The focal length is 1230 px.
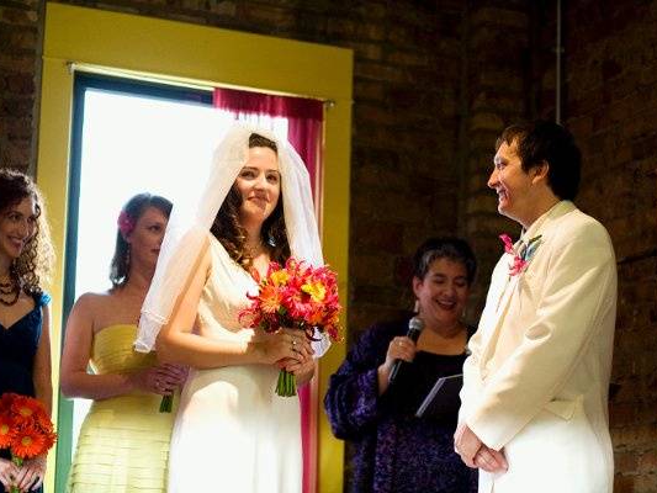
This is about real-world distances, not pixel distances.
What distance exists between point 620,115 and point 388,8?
4.35ft

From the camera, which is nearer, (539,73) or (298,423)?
(298,423)

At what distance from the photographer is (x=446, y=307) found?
4.60 m

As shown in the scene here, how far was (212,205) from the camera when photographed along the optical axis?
351cm

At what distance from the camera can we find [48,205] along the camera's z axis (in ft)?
17.3

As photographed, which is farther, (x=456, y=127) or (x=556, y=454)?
(x=456, y=127)

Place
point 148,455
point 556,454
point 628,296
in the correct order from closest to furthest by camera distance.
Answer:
point 556,454 → point 148,455 → point 628,296

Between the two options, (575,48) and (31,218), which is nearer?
(31,218)

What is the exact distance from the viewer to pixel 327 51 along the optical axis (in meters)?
5.95

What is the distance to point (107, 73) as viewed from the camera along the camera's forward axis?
5597mm

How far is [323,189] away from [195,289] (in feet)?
8.00

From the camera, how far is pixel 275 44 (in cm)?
585

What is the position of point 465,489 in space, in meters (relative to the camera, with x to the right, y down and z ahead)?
(0.48, 0.86, 4.37)

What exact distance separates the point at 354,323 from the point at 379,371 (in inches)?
52.2

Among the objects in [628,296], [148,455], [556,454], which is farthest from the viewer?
[628,296]

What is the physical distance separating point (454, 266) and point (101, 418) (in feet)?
4.73

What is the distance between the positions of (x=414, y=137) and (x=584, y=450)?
126 inches

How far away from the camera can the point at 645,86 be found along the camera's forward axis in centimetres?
545

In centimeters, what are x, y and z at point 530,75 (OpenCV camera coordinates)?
(103, -87, 627)

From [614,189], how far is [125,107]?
2283 mm

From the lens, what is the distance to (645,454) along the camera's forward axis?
5.12 metres

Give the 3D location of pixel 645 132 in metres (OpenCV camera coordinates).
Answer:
(1.39, -0.50, 5.41)

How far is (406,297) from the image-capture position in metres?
5.94
